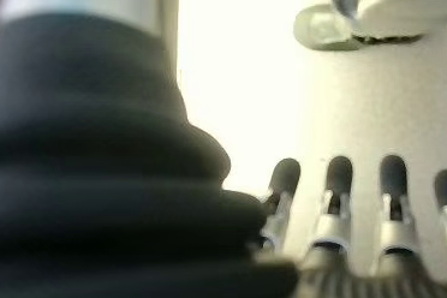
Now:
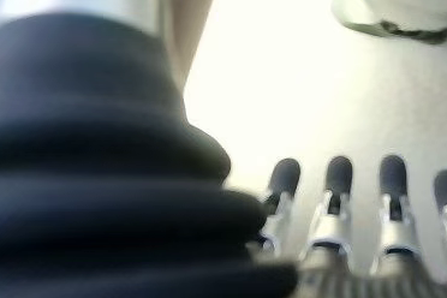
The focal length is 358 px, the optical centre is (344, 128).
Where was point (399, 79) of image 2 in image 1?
[387, 88]
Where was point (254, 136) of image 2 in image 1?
[255, 194]
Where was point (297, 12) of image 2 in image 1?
[260, 53]
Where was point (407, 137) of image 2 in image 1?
[414, 142]
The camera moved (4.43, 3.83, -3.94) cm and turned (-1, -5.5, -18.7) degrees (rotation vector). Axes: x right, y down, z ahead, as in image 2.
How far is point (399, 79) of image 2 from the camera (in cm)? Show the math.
Same point in image 1: (387, 88)
Lens distortion: small
Without the rotation = (387, 88) rotated by (1, 5.5, 18.7) degrees = (434, 103)
Disparity in x = 434 - 399 = 35 px
Pixels from centre = 434 - 344 = 90 px
Depth = (focal length · move right - pixels from centre · move ahead) / disparity = (358 · 4.43 - 90 · (-3.94)) / 35 = (1585.94 - (-354.6)) / 35 = 1940.54 / 35 = 55.4 cm
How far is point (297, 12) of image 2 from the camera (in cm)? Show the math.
Same point in image 1: (260, 53)
Lens distortion: small
Without the rotation = (260, 53) rotated by (1, 5.5, 18.7) degrees = (324, 30)
Disparity in x = 324 - 297 = 27 px
Pixels from centre = 324 - 344 = -20 px
Depth = (focal length · move right - pixels from centre · move ahead) / disparity = (358 · 4.43 - (-20) · (-3.94)) / 27 = (1585.94 - 78.8) / 27 = 1507.14 / 27 = 55.8 cm
